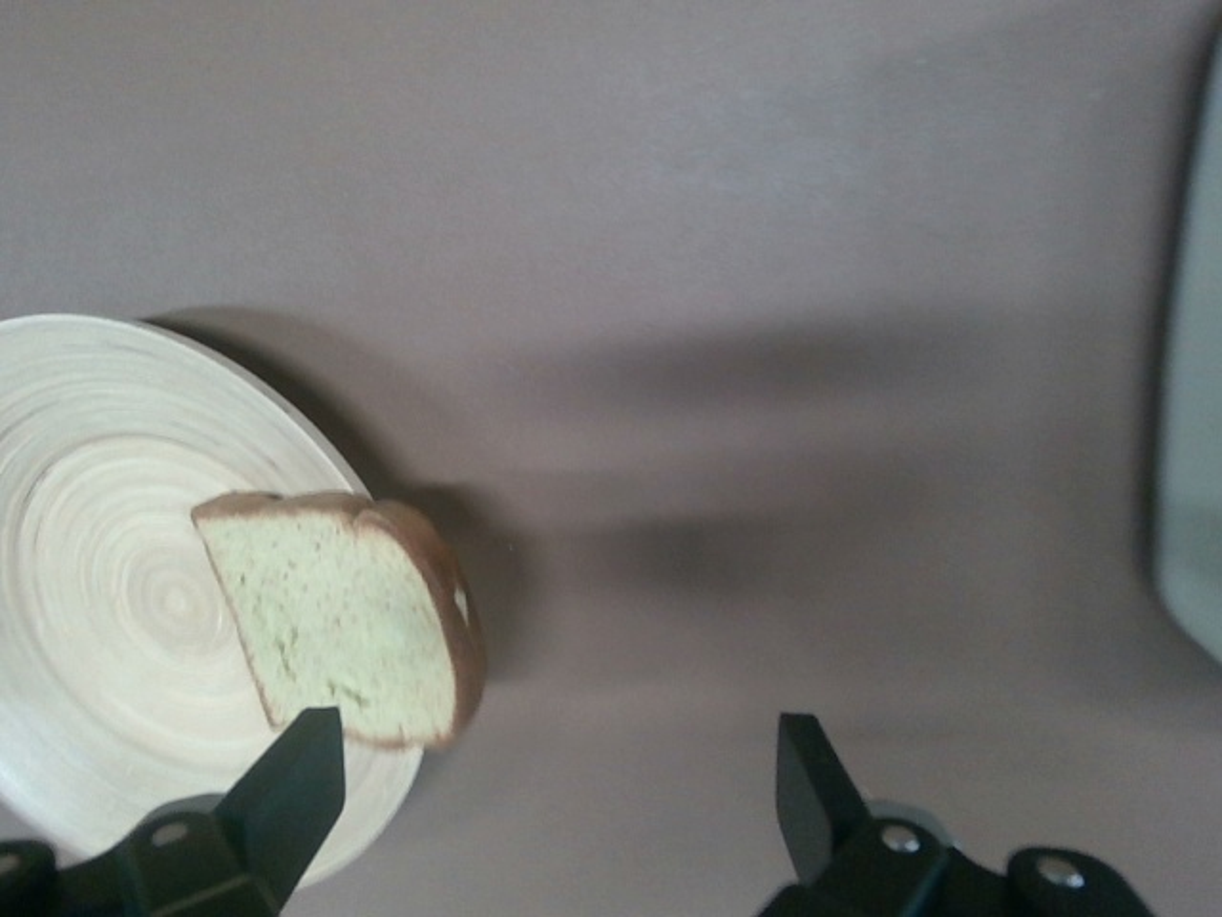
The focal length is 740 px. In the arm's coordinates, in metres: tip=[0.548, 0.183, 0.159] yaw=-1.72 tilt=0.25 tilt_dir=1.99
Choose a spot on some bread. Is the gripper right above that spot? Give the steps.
Bread: pixel (346, 591)
Going straight down, the gripper lands at: (667, 505)
Offset right in the image ≈ -0.124 m
Offset up in the image ≈ -0.027 m
Image right, in the arm's axes = (cos(yaw), sin(yaw)) = (cos(-1.72), sin(-1.72)) = (-0.149, -0.989)
Image up, in the arm's axes = (-sin(yaw), cos(yaw)) = (0.989, -0.149)
Move = offset right * image right + offset up * image up = -0.124 * (-0.149, -0.989) + (-0.027) * (0.989, -0.149) = (-0.008, 0.127) m
Goal = tip + move = (0.548, 0.183) + (-0.008, 0.127) = (0.540, 0.310) m
Length of the move = sqrt((-0.008)^2 + 0.127^2) = 0.127 m
Lined up (within 0.02 m)? 0.127 >= 0.02, so no
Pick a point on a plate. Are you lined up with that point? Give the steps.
Plate: pixel (128, 425)
Going straight down, the gripper lands at: (667, 505)
Offset right in the image ≈ -0.253 m
Offset up in the image ≈ 0.031 m
Image right, in the arm's axes = (cos(yaw), sin(yaw)) = (cos(-1.72), sin(-1.72)) = (-0.149, -0.989)
Image up, in the arm's axes = (-sin(yaw), cos(yaw)) = (0.989, -0.149)
Move = offset right * image right + offset up * image up = -0.253 * (-0.149, -0.989) + 0.031 * (0.989, -0.149) = (0.068, 0.246) m
Goal = tip + move = (0.548, 0.183) + (0.068, 0.246) = (0.616, 0.429) m
Length of the move = sqrt(0.068^2 + 0.246^2) = 0.255 m
Lined up (within 0.02 m)? 0.255 >= 0.02, so no
